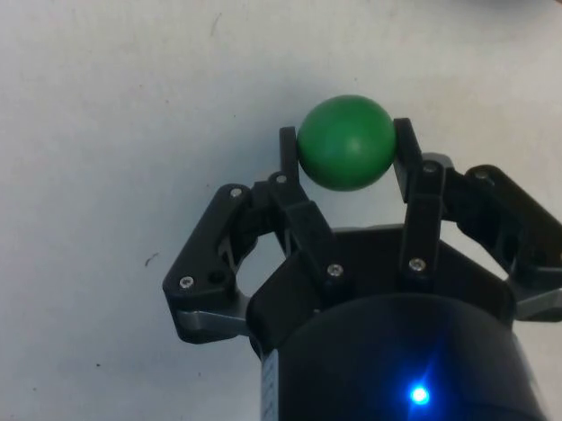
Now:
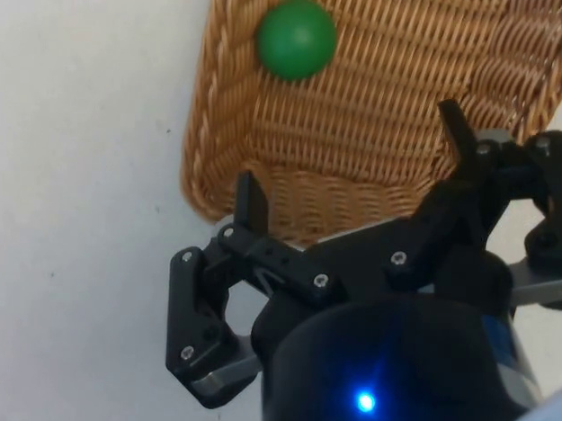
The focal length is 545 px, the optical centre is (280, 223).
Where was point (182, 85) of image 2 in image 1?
out of view
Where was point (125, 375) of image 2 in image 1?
[25, 159]
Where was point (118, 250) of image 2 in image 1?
out of view
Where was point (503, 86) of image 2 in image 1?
out of view
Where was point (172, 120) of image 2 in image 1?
out of view
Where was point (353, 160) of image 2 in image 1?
out of view
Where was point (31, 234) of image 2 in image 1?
out of view
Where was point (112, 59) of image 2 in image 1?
out of view
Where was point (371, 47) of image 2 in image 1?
out of view
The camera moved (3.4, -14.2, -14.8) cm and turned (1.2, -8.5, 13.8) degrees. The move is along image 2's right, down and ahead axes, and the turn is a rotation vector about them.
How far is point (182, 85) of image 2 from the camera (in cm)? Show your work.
Same point in image 1: out of view, so can't triangulate
Estimated depth ≈ 35.2 cm
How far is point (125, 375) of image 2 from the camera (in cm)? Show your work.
Same point in image 1: (25, 159)
Lens distortion: small
Without the rotation = (25, 159) rotated by (-1.2, 8.5, -13.8) degrees = (111, 223)
Shift in y = 223 − 375 = -152 px
Pixels from centre = 223 − 223 = 0 px
Depth = (focal length × move down − pixels from centre × move ahead) ÷ shift = (545 × (-14.2) − 0 × (-14.8)) ÷ (-152) = (-7739 − 0) ÷ (-152) = -7739 ÷ (-152) = 50.9 cm
